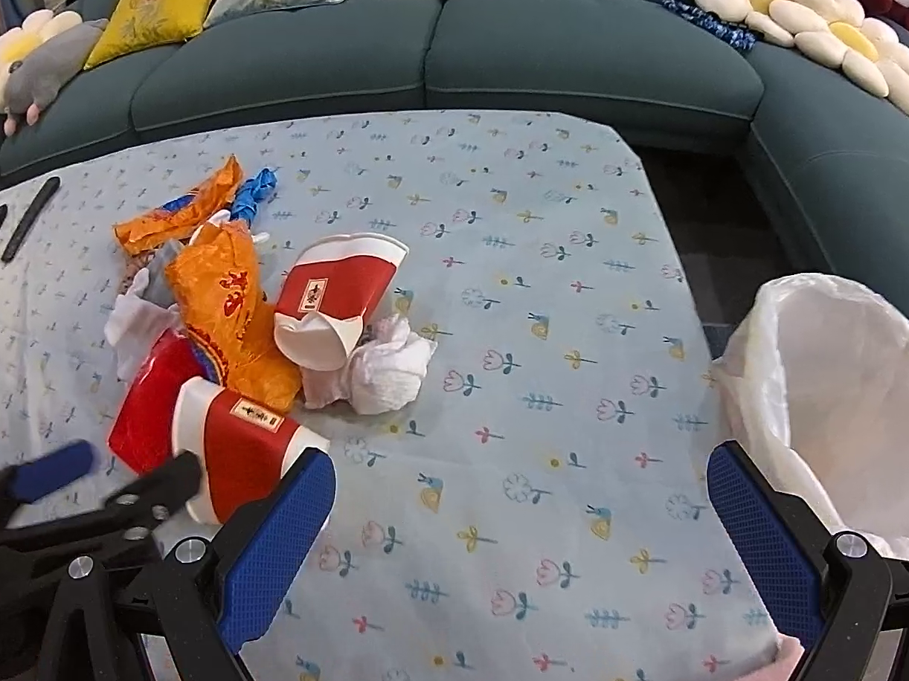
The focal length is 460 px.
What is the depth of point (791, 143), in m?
0.717
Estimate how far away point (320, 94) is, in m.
0.740
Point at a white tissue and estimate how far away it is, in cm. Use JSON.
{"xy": [382, 375], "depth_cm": 25.0}
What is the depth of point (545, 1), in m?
0.846
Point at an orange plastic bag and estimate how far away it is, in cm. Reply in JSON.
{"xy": [213, 278], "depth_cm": 20.4}
